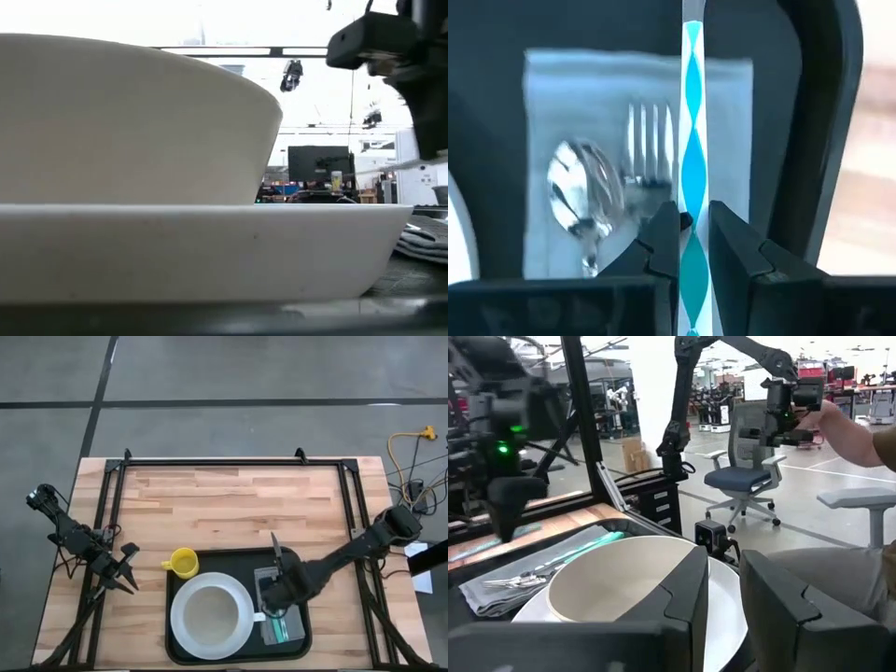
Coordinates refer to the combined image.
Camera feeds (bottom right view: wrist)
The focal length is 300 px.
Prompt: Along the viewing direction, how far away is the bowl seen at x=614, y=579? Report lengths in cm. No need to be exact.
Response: 40

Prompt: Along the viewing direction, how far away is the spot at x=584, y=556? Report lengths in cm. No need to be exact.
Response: 38

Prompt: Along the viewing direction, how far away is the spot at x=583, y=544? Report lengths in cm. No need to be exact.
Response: 54

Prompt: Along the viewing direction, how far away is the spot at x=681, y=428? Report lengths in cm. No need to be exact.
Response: 84

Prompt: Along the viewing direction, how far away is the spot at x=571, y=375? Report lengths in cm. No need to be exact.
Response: 68

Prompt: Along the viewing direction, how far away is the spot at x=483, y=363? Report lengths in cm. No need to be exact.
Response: 39

